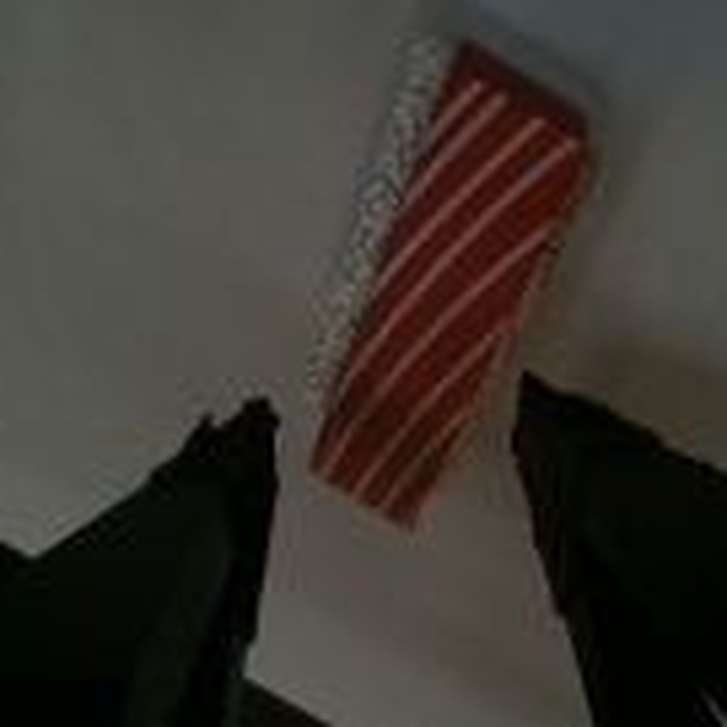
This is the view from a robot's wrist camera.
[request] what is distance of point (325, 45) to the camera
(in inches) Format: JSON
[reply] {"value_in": 7.0}
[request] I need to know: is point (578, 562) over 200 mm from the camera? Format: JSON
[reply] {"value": false}
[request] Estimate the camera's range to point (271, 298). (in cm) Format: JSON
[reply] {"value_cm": 21.1}
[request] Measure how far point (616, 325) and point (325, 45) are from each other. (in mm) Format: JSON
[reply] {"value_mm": 77}
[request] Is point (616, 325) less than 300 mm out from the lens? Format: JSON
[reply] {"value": true}
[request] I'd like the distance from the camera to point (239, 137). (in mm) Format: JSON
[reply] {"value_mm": 194}
